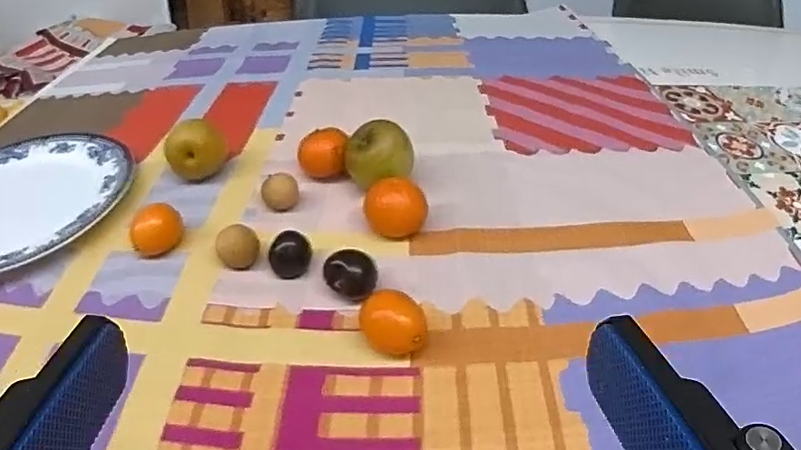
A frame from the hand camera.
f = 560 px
Input: If you cut out the green apple and the pear and pasted them in a row reversing their left-to-right order, which would be leftmost, the pear or the green apple?
A) the green apple B) the pear
Output: A
Input: If this photo were rotated 90 degrees clockwise, would the green apple be below or above the pear?
A) below B) above
Output: A
